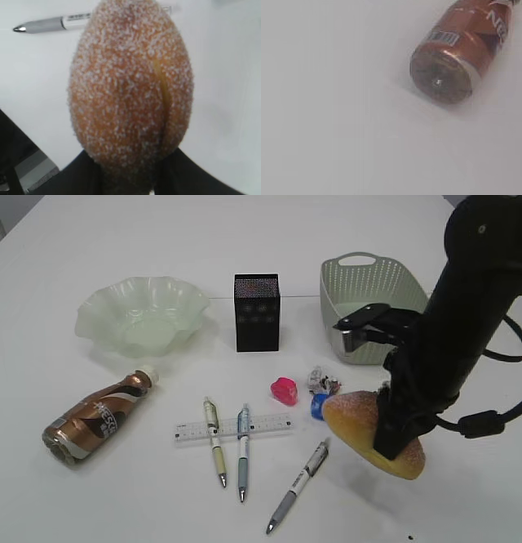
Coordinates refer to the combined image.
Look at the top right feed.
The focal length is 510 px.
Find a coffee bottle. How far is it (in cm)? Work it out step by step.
Location: (469, 44)
Edges: (445, 12), (498, 51)
Span in pixels = √((498 - 445)² + (51 - 12)²) = 66 px
Real span ≈ 5.3 cm
Depth = focal length × real span / span in pixels = 510 × 5.3 / 66 = 41.0 cm
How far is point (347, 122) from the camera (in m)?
0.410
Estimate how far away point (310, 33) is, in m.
0.468
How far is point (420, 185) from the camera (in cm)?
37.9
